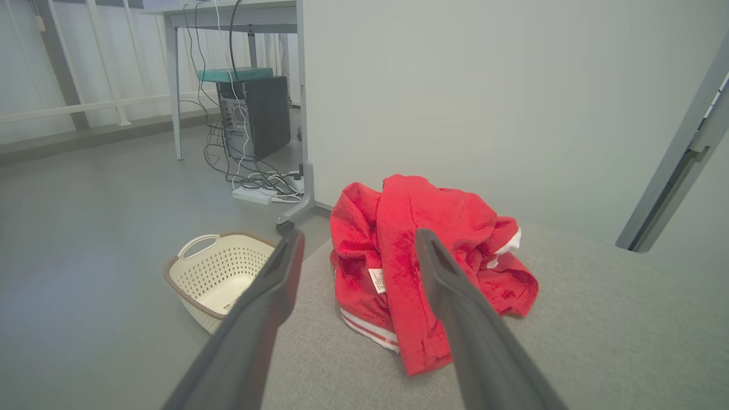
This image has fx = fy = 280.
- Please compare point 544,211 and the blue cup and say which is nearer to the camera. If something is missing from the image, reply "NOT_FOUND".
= NOT_FOUND
- How far do you reckon point 507,341 is from point 423,19 in centimeters?
= 82.5
- Locate the garment and estimate the distance from the camera (centimeters). If something is missing from the image, reply "NOT_FOUND".
= 402,266, 25.9 centimetres
